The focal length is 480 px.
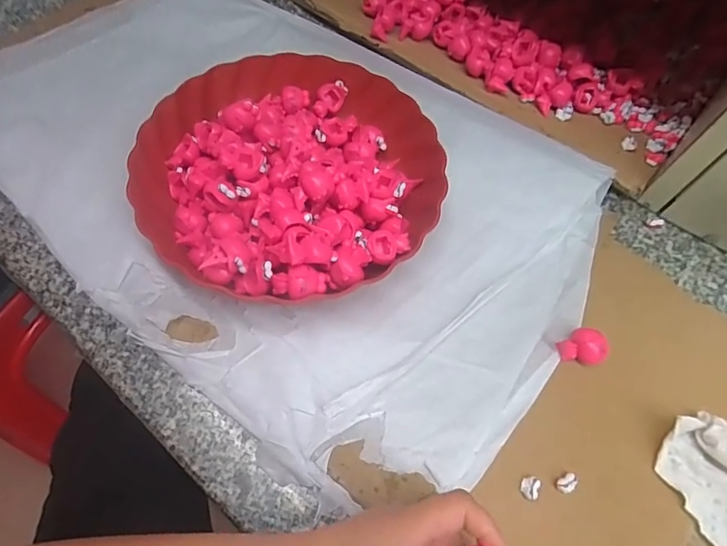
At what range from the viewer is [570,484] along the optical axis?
1.065 ft

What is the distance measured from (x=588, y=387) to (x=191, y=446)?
0.281 m

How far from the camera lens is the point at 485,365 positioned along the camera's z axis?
0.360m

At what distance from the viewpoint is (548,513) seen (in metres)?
0.318

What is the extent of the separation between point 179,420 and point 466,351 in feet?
0.693

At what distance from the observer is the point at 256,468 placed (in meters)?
0.317

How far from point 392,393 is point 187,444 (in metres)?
0.145

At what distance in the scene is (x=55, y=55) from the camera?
458 millimetres

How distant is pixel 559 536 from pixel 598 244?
22.8 cm

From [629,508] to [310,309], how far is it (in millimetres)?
248

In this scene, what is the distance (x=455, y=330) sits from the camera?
36.7 centimetres

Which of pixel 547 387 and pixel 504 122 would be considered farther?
pixel 504 122

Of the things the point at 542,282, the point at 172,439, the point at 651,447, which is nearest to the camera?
the point at 172,439

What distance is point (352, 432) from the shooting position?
324 millimetres

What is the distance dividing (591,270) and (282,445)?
0.912 feet

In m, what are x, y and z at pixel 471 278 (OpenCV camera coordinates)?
(0.084, 0.004, 0.392)

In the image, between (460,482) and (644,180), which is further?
(644,180)

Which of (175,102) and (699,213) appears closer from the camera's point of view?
(175,102)

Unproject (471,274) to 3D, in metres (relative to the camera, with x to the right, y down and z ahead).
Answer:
(0.084, 0.001, 0.394)

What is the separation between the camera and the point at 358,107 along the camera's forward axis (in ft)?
1.460

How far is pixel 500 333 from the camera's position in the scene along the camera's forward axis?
372mm

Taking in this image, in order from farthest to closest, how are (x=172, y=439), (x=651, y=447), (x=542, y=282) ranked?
(x=542, y=282) > (x=651, y=447) > (x=172, y=439)

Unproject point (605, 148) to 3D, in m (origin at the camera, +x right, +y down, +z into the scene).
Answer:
(0.219, -0.114, 0.471)
